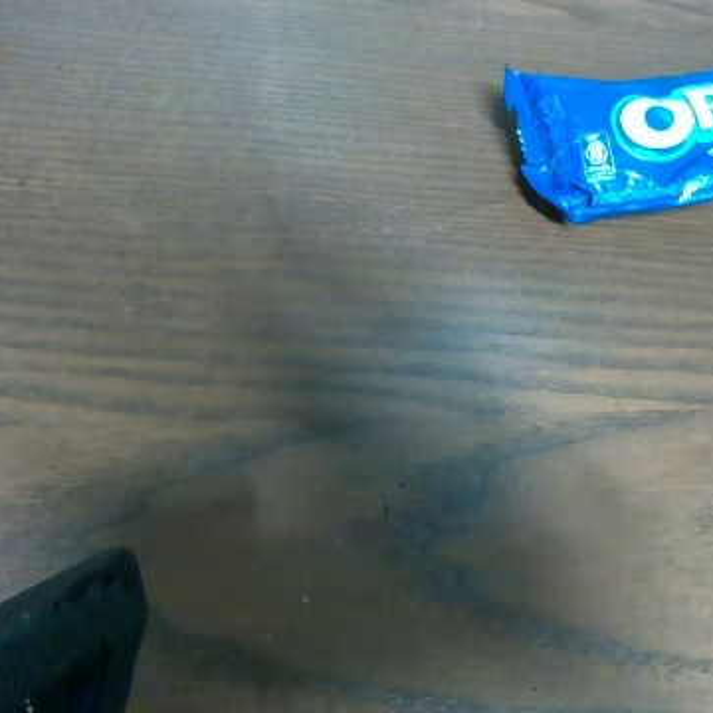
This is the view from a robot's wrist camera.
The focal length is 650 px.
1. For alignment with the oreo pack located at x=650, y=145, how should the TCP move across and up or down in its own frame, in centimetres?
right by 7.0, up by 4.1
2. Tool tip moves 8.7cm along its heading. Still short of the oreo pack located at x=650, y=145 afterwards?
yes
